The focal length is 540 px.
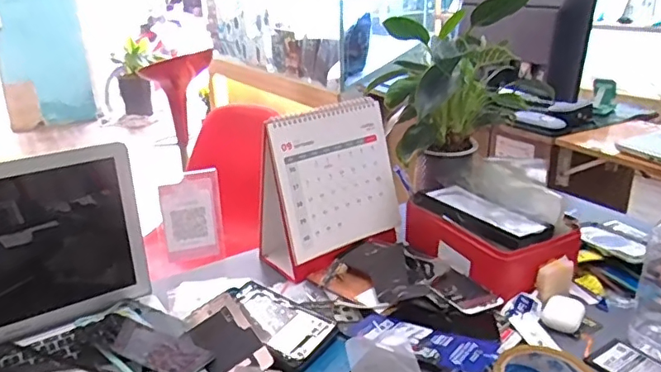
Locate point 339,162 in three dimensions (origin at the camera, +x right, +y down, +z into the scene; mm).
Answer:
(13, -35, 806)

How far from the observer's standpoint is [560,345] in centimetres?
63.6

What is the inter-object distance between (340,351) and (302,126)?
32.0cm

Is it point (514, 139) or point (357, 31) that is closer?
point (514, 139)

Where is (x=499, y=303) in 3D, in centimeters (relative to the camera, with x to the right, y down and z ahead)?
(21.3, 14.8, 68.2)

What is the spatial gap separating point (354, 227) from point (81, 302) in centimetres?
38.7

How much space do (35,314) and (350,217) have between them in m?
0.440

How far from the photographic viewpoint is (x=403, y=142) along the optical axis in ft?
2.841

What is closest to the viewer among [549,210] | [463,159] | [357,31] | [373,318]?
[373,318]

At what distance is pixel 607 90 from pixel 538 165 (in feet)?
3.537

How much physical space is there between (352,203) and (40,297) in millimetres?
443

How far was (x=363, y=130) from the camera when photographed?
32.61 inches

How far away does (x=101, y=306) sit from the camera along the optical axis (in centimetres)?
70.1

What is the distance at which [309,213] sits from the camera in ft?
2.523

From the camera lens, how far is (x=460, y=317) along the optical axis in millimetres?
668

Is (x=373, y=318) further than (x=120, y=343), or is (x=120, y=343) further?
(x=373, y=318)

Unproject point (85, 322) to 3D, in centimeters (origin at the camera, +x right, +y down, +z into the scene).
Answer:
(-28.4, 15.9, 62.7)

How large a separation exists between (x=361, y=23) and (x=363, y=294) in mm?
1828

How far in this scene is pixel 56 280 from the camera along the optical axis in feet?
2.402

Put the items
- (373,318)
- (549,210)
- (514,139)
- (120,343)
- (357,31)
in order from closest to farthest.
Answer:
(120,343)
(373,318)
(549,210)
(514,139)
(357,31)

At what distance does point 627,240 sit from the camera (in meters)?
0.777

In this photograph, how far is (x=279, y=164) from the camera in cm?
73.6

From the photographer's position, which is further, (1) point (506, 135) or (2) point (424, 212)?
(1) point (506, 135)
